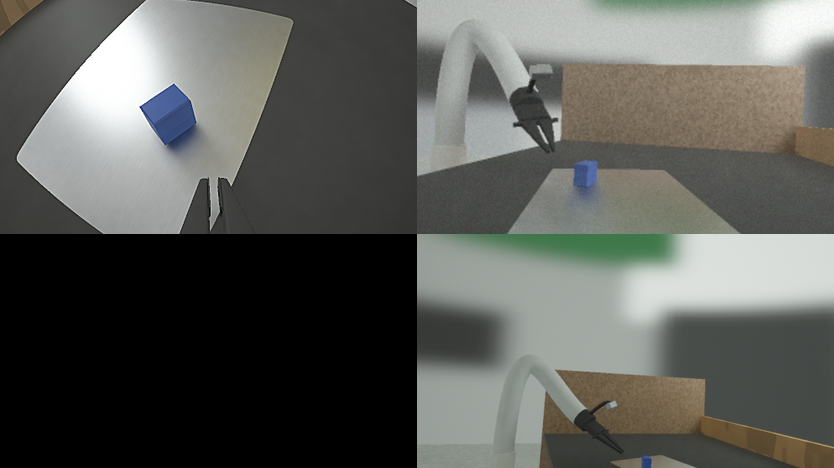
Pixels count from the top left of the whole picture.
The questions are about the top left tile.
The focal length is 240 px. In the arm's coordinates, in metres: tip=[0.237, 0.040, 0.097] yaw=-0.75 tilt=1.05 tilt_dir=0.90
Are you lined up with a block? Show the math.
Block: at (169, 113)
Where the gripper would land if it went straight down: (217, 199)
Error right in the picture: about -0.037 m
Error up in the picture: about 0.066 m
Picture right, in the arm's axes = (cos(yaw), sin(yaw)) = (cos(-0.75), sin(-0.75)) = (0.732, -0.682)
Picture up, in the arm's axes = (-sin(yaw), cos(yaw)) = (0.682, 0.732)
Move = error right * picture right + error up * picture up = -0.037 * (0.732, -0.682) + 0.066 * (0.682, 0.732) = (0.018, 0.074) m
Goal = tip + move = (0.237, 0.040) + (0.018, 0.074) = (0.255, 0.114) m
Distance to move = sqrt(0.018^2 + 0.074^2) = 0.076 m
Lined up (within 0.02 m)? 0.076 >= 0.02, so no
